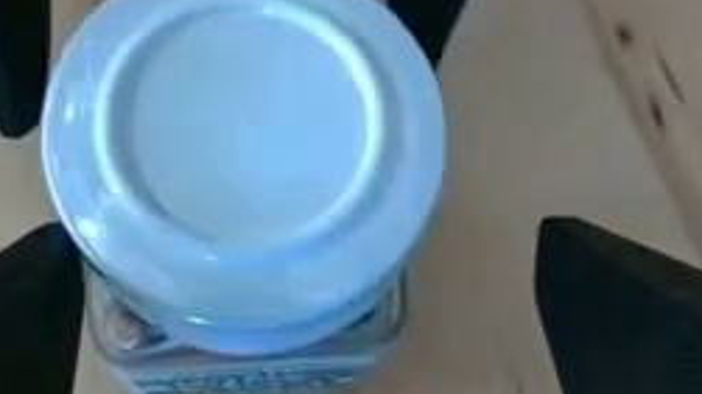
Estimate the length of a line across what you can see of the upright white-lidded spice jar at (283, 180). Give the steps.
True span ≈ 4.2 cm
Edge pixels: (46, 180), (440, 180)
Span in pixels = 440 - 46 = 394 px
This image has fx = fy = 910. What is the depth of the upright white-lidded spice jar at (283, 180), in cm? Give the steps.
Distance from the camera = focal length · true span / span in pixels = 910 · 4.2 / 394 = 9.7 cm
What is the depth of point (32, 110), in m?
0.165
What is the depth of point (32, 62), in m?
0.165
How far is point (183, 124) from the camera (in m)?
0.101
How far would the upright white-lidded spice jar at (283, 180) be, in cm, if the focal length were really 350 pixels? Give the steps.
Distance from the camera = focal length · true span / span in pixels = 350 · 4.2 / 394 = 3.7 cm
